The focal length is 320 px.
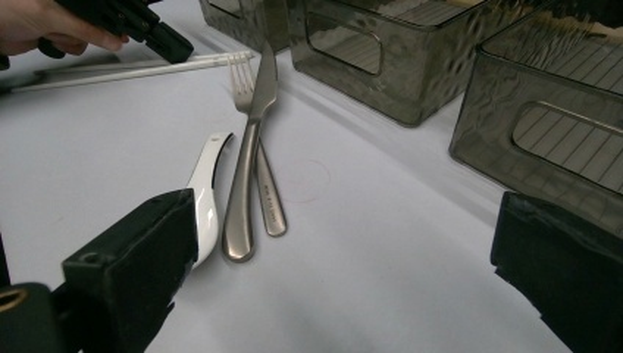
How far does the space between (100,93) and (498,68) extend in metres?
0.35

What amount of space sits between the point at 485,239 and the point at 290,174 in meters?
0.12

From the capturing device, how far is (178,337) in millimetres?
153

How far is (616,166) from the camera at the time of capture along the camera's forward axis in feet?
0.66

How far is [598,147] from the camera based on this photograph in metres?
0.21

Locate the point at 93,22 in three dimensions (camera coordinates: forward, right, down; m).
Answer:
(0.294, -0.202, -0.142)

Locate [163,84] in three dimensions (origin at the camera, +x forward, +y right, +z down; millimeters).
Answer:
(324, -150, -94)

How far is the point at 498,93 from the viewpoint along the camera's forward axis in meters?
0.17

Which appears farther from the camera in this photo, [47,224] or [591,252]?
[47,224]

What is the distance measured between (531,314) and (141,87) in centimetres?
36.3

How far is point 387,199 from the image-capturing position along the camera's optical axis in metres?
0.20

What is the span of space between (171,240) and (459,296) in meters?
0.14

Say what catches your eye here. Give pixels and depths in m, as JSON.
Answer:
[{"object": "spoon", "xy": [209, 183], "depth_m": 0.205}]

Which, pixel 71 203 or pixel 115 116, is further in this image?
pixel 115 116

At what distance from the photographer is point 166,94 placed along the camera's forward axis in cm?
31.0

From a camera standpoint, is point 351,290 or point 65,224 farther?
point 65,224

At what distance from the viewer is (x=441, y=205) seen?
19.2cm

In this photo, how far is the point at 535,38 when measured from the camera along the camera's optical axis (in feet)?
0.73
